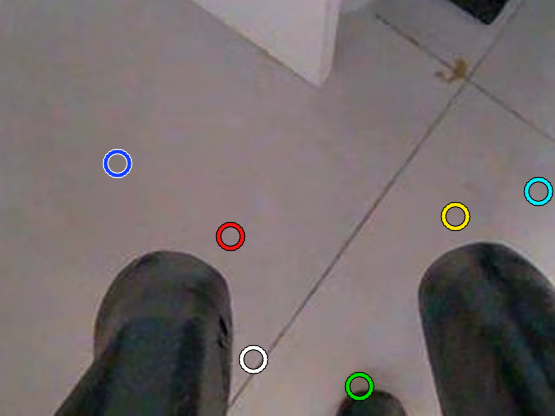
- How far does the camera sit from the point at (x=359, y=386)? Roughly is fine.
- Approx. 0.62 meters
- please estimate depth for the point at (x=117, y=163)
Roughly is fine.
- Approx. 0.65 meters
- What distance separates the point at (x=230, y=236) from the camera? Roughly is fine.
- Approx. 0.63 meters
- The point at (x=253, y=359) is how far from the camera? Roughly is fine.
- Approx. 0.62 meters
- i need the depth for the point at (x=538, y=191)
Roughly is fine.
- Approx. 0.62 meters
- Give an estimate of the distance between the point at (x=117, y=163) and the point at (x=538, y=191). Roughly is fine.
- Approx. 0.37 meters
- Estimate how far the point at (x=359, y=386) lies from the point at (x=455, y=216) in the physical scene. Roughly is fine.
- Approx. 0.17 meters
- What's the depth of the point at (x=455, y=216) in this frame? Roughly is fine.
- Approx. 0.63 meters
